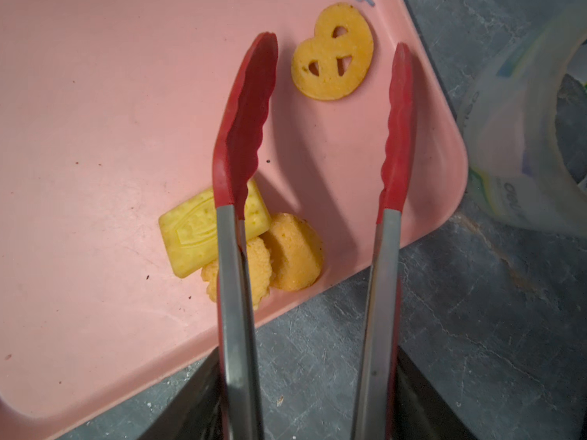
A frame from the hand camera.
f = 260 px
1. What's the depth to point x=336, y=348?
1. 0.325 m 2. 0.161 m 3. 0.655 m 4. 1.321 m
2
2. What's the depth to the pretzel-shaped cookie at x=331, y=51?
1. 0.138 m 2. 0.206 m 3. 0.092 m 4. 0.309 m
1
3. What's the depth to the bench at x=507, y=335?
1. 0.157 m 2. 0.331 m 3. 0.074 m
1
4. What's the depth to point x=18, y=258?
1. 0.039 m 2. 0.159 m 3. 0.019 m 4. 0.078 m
2
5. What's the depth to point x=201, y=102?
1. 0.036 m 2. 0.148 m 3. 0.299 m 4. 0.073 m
2
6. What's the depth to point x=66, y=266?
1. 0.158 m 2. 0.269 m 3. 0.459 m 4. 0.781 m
1
